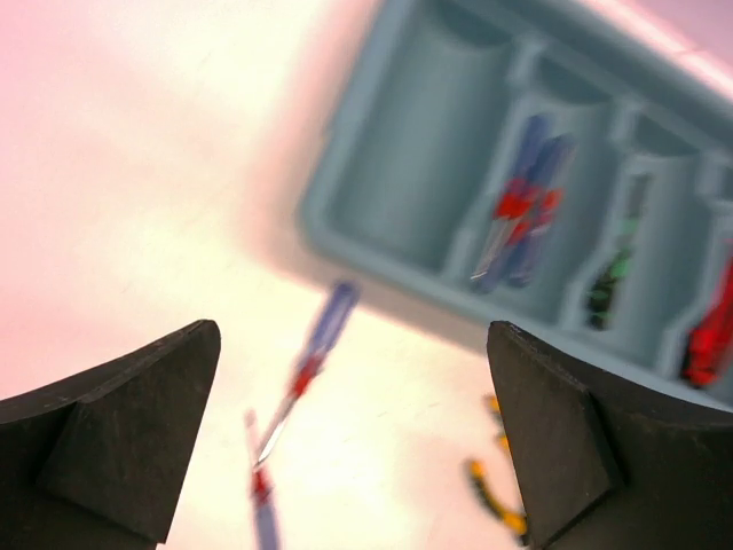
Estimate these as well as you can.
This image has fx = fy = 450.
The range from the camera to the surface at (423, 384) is 15.0 inches.
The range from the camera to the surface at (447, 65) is 15.3 inches.
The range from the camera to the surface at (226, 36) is 14.0 inches.
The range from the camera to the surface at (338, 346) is 14.4 inches.
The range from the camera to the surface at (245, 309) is 13.8 inches.
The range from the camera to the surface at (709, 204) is 17.4 inches.
